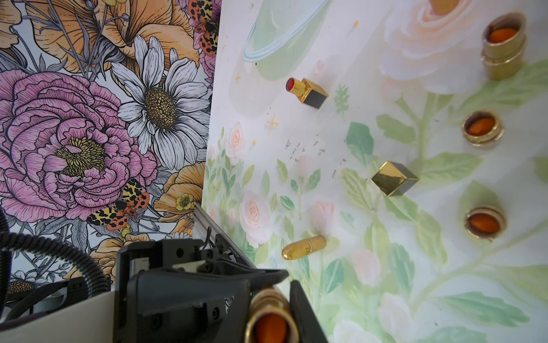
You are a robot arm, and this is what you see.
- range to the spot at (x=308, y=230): 29.3 cm.
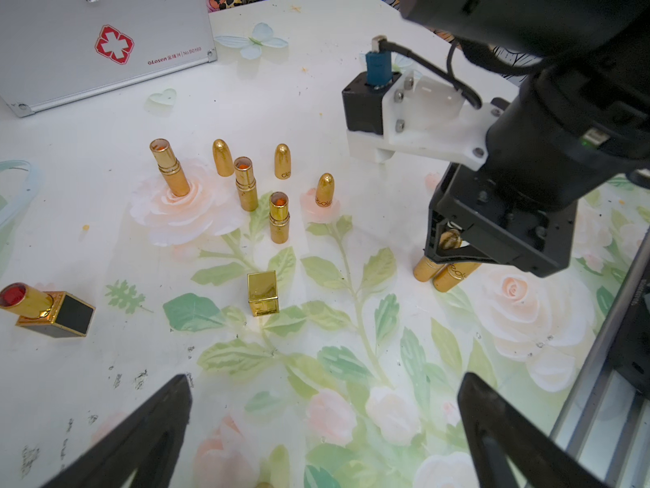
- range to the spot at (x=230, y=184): 31.6 cm.
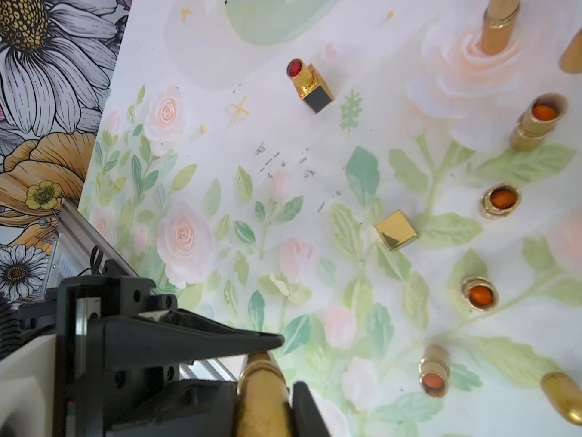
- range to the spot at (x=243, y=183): 34.9 cm.
